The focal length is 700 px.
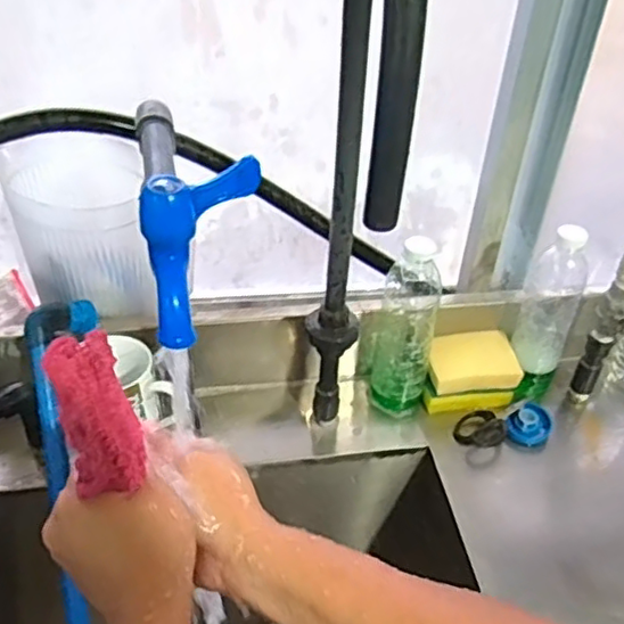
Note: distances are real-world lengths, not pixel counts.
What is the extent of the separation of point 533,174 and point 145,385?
494 mm

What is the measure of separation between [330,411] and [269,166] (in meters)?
0.28

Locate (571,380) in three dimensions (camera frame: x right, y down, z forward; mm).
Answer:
(313, 86, 832)

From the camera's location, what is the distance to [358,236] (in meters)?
0.87

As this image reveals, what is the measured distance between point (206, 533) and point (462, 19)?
0.59 metres

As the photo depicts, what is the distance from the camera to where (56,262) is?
28.33 inches

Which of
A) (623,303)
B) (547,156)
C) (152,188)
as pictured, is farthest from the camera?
(547,156)

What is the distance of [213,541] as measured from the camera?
0.40 meters

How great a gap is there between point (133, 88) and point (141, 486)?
0.49 m

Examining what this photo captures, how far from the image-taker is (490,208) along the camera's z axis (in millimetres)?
836

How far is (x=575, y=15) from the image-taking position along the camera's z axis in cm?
72.0

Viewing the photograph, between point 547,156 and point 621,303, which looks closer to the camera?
point 621,303

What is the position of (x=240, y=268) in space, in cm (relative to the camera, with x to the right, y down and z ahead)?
(-8.7, -4.9, 89.2)

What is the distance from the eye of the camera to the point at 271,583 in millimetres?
384

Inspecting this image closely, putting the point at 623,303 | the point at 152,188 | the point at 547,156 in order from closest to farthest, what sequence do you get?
the point at 152,188 < the point at 623,303 < the point at 547,156

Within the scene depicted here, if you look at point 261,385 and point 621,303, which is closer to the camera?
point 621,303

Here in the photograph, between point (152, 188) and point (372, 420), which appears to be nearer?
point (152, 188)

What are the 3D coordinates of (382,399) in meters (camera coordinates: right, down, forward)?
(0.082, 0.104, 0.802)

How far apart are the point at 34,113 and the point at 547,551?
66.0 centimetres

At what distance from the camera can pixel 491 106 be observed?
796mm

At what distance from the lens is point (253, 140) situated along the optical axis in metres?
0.79

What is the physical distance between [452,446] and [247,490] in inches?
15.65

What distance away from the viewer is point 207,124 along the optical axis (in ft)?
2.54
